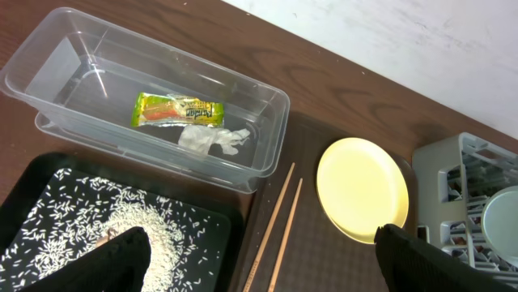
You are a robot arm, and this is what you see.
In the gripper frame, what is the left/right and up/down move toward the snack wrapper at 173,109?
Left by 13.6 centimeters / down by 5.7 centimeters.
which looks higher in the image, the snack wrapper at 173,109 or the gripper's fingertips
The snack wrapper at 173,109.
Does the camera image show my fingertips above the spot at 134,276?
Yes.
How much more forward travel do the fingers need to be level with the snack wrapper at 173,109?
32.1 centimeters.
